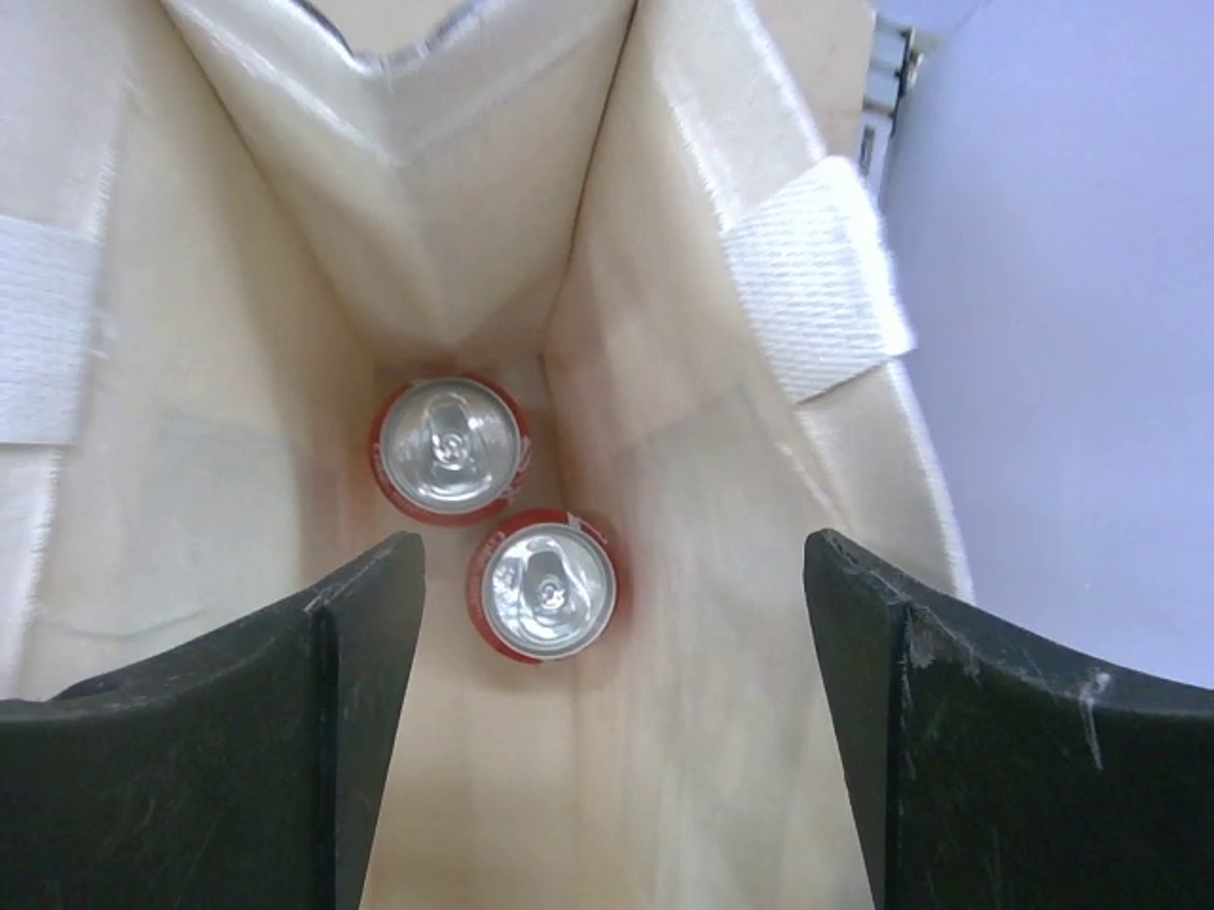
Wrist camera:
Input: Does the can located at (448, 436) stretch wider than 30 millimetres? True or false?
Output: true
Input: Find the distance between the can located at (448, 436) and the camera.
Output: It's about 30.0 centimetres away.
